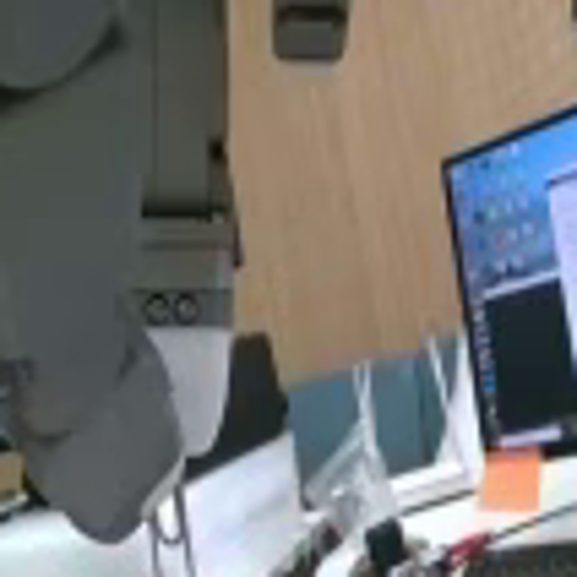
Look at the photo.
[request] In terms of distance from the camera, does pixel [536, 367] exceed pixel [394, 258]? Answer in JSON.
[reply] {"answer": false}
[request] Can you tell how far pixel [247, 280] is from the camera (feet)? Answer in JSON.
[reply] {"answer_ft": 10.3}
[request] Tell me the distance between the camera and pixel [574, 302]. Use feet. Answer in JSON.
[reply] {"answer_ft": 3.0}
[request] From where this photo was taken, how far away is pixel [296, 215] (feet)? Answer in JSON.
[reply] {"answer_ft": 10.0}
[request] Tell me the distance between the camera and pixel [438, 57]. Use feet. Answer in JSON.
[reply] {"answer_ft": 9.1}
[request] How far from the camera would you say pixel [568, 35] is (feet)? Answer in JSON.
[reply] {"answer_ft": 8.4}
[request] If you measured straight from pixel [247, 280] to pixel [394, 258] with a ruler, what would you get (feet)? Answer in JSON.
[reply] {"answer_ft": 2.1}
